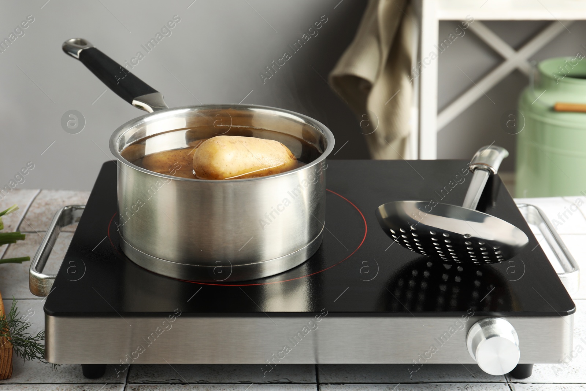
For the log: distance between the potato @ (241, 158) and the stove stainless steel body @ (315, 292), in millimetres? 116
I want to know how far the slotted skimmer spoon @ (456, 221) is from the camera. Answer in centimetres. 64.2
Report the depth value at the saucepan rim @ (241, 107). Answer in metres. 0.738
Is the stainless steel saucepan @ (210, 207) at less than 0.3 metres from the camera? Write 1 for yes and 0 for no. 0
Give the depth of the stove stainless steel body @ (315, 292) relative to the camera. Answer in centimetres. 64.2
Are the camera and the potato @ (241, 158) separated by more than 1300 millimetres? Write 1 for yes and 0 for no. 0
